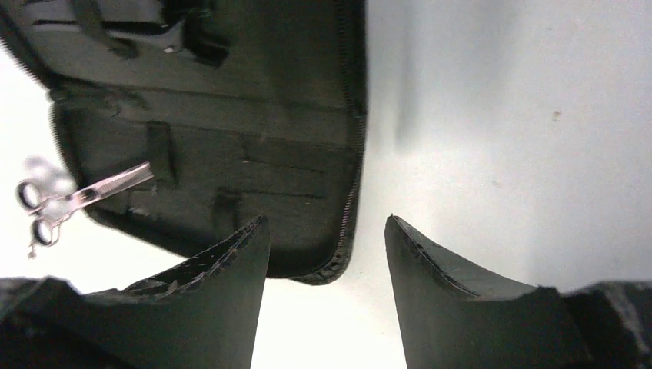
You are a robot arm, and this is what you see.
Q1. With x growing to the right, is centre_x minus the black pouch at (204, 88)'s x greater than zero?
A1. yes

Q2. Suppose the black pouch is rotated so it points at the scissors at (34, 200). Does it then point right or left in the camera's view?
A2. left

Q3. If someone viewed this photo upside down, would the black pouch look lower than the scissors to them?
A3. yes

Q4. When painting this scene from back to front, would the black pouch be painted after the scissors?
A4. yes

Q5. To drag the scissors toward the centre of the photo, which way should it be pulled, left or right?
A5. right

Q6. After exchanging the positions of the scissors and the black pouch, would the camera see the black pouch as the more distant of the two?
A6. yes

